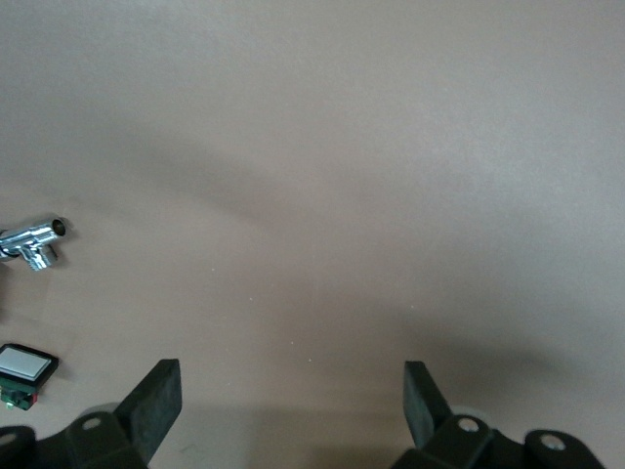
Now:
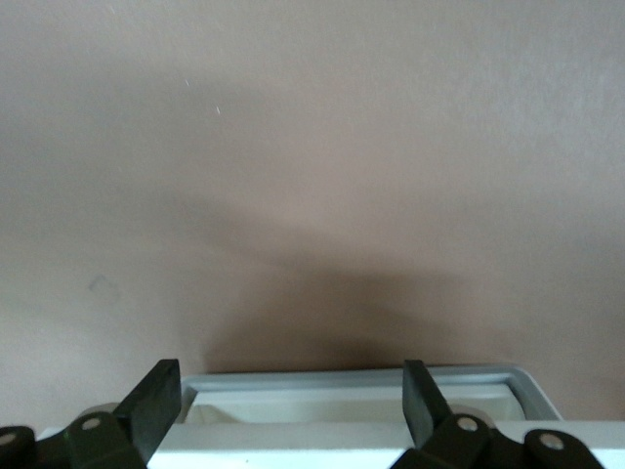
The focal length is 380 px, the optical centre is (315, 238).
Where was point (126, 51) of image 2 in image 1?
[253, 320]
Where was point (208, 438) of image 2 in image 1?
out of view
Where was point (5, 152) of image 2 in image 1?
[142, 366]
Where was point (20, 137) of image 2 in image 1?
[158, 358]
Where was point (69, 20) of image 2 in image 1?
[218, 300]
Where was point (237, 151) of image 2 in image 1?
[317, 382]
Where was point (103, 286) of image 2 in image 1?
[193, 451]
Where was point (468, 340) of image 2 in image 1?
out of view
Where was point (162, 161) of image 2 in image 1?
[262, 382]
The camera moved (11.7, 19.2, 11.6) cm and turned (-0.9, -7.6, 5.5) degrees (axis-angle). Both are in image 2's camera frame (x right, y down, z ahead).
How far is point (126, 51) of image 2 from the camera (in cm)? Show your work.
Same point in image 1: (253, 320)
Lens distortion: small
With the camera's turn undone = (253, 320) rotated by (0.9, 7.6, -5.5) degrees = (312, 316)
Disparity in y = 316 - 51 = 265 px
Pixels from centre = 316 - 238 = 78 px
Depth = (focal length * move down - pixels from centre * move ahead) / disparity = (380 * 19.2 - 78 * 11.6) / 265 = (7296 - 904.8) / 265 = 6391.2 / 265 = 24.1 cm
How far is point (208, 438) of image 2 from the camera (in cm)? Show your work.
Same point in image 1: out of view, so can't triangulate
Depth ≈ 16.5 cm
